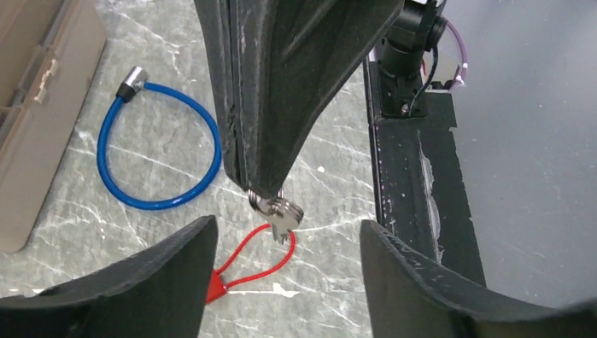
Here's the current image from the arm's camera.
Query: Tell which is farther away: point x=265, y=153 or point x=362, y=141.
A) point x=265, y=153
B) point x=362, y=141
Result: B
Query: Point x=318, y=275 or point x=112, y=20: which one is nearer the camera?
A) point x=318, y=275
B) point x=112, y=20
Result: A
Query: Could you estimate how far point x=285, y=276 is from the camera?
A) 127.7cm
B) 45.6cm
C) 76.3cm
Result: B
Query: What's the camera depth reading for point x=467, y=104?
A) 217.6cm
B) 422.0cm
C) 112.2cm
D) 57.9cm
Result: D
